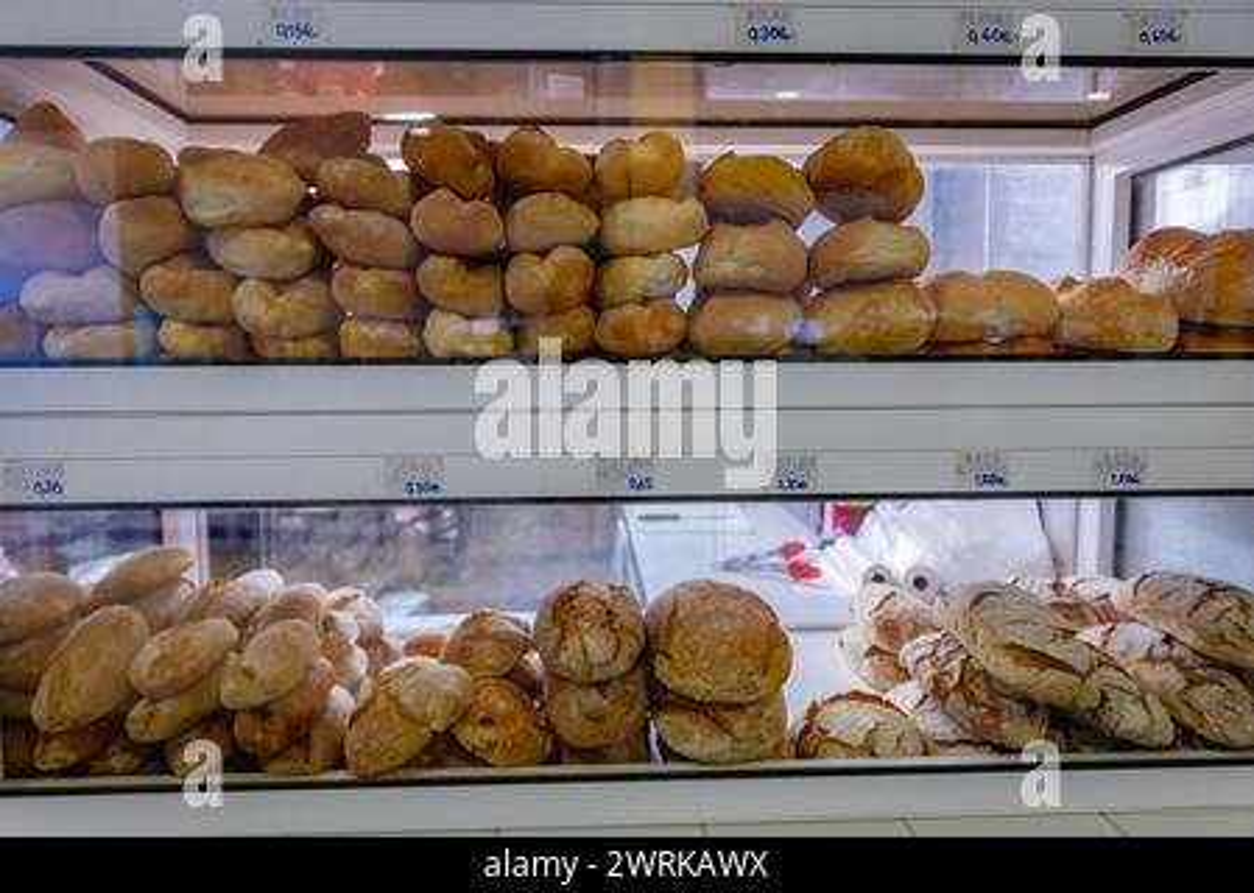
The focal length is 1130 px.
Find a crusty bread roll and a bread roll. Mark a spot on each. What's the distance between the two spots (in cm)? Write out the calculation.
Crusty bread roll: at (990, 308), depth ~ 119.7 cm
Bread roll: at (719, 643), depth ~ 118.0 cm
Gap in the image plane ~ 45.7 cm
Depth gap = 119.7 - 118.0 = 1.7 cm
Straight-line distance = sqrt(gap in the image plane**2 + depth gap**2) = sqrt(45.7**2 + 1.7**2) = 45.7 cm
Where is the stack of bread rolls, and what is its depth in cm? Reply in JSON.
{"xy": [643, 244], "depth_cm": 117.5}
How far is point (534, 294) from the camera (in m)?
1.159
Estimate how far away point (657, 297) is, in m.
1.180
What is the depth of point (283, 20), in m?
1.113
